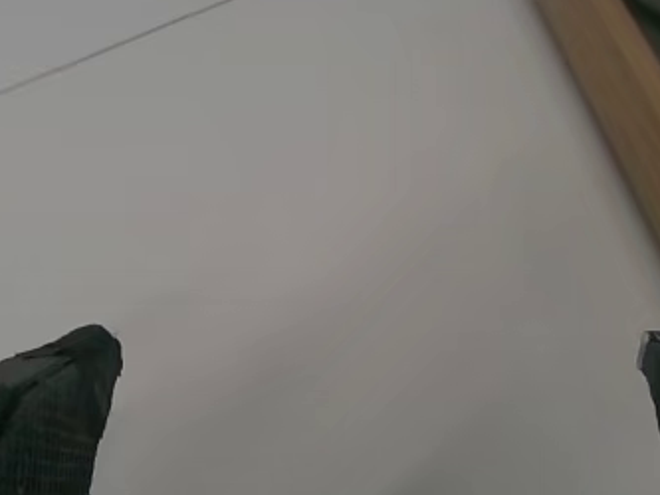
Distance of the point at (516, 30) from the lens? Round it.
25 cm.

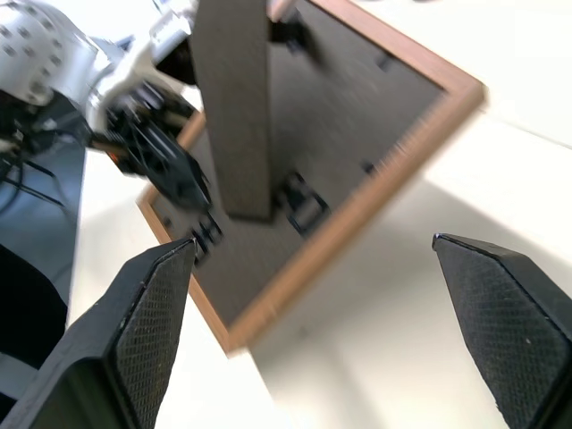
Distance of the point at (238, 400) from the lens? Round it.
22 cm.

